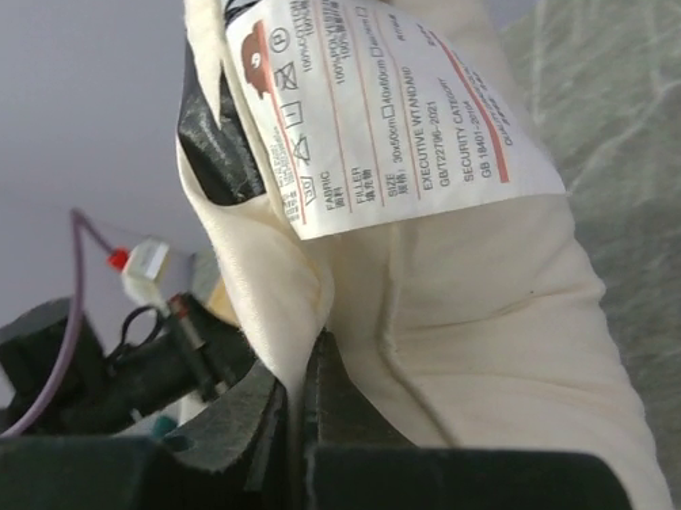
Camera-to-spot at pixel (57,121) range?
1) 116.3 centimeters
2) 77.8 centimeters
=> 2
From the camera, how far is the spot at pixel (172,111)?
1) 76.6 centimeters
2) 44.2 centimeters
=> 1
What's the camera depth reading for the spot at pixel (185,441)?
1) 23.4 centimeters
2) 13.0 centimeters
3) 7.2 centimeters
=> 3
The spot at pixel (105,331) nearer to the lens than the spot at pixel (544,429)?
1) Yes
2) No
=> 2
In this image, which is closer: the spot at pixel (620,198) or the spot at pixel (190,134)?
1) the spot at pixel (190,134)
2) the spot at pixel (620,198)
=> 1
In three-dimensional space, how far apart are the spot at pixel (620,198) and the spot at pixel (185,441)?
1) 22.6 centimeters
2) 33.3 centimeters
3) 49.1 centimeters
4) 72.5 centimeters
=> 3
